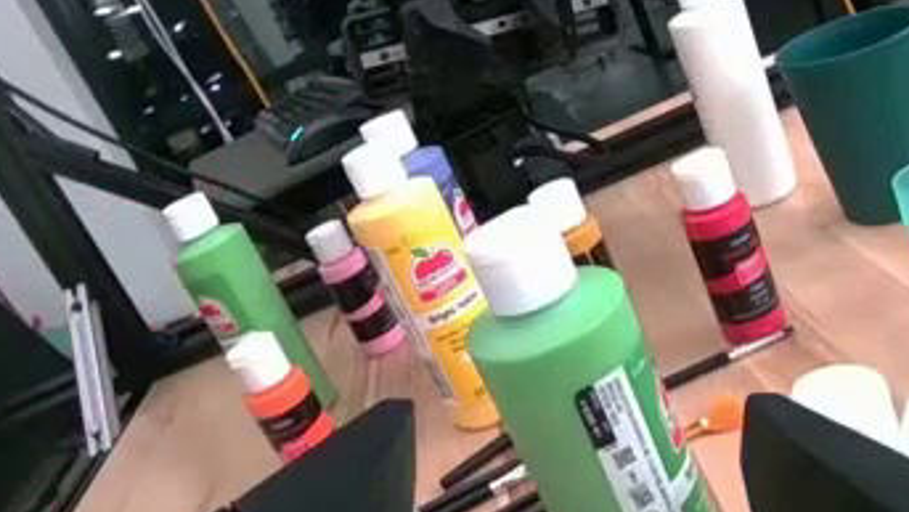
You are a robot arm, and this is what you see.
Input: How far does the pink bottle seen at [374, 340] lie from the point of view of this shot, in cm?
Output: 62.0 centimetres
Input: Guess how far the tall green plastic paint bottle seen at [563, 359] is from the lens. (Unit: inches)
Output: 9.0 inches
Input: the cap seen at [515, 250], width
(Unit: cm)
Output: 2.6 centimetres
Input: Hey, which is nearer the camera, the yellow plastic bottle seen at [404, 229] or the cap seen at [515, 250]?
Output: The cap
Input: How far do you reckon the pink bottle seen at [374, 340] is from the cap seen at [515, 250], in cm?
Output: 40.7 centimetres
